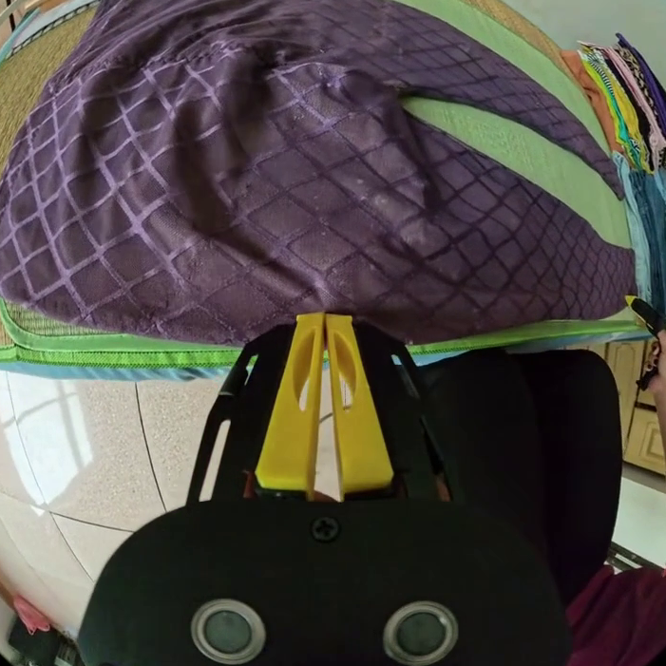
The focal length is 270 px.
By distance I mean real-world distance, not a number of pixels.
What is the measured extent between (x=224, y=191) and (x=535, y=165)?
531 mm

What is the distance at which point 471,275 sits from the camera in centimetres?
29.7

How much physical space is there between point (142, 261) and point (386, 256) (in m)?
0.244

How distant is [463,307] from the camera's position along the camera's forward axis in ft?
0.969

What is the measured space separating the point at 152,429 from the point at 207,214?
0.967 metres

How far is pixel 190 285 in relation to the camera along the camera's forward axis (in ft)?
0.738

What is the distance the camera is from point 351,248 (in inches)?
10.19

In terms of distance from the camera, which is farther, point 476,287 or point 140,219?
point 476,287

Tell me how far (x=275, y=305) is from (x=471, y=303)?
0.746 ft

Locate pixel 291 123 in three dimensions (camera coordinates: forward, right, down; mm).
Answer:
(239, -45, -230)

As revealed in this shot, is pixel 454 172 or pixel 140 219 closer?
pixel 140 219

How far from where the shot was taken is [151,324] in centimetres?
21.9

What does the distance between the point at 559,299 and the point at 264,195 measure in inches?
18.03

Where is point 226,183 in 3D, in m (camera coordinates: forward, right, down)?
(0.230, -0.106, -0.149)

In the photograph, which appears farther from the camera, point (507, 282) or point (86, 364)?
point (507, 282)

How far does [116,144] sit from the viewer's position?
0.616 ft

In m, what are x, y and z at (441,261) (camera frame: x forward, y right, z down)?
(0.283, 0.123, -0.080)

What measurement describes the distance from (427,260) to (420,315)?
6.1cm

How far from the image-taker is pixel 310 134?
244mm

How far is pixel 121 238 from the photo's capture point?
0.667 feet

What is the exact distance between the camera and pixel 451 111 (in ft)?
1.009
